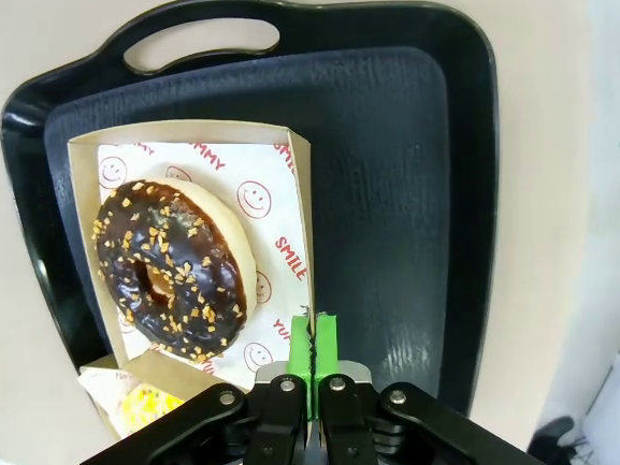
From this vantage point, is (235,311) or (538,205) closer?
(235,311)

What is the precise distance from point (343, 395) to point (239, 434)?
3.2cm

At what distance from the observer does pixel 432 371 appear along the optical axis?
0.815 feet

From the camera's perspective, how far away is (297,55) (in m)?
0.185

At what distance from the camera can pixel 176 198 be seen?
15.5cm

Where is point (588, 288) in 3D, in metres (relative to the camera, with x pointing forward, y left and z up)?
(1.146, -1.005, -0.200)

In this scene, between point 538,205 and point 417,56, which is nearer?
point 417,56

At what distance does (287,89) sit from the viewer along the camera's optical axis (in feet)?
0.631

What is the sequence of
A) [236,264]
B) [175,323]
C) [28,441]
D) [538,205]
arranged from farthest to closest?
1. [28,441]
2. [538,205]
3. [175,323]
4. [236,264]

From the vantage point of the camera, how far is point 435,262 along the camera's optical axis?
219 mm

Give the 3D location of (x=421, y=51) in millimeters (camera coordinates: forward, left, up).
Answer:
(178, -57, 92)

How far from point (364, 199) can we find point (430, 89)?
0.069m

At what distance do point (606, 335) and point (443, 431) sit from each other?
5.434 feet

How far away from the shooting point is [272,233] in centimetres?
16.1

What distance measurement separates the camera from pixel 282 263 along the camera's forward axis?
0.542 ft

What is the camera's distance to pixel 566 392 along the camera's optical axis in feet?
4.358

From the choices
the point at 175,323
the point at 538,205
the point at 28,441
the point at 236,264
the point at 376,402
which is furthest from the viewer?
the point at 28,441

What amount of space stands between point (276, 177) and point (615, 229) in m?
1.405

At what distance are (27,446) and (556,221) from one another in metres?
0.639

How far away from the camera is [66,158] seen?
21.3 cm

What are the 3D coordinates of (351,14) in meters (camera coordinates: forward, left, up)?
(0.159, -0.019, 0.100)

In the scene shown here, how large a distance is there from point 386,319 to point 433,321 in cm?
3.1

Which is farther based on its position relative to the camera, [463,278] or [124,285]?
[463,278]
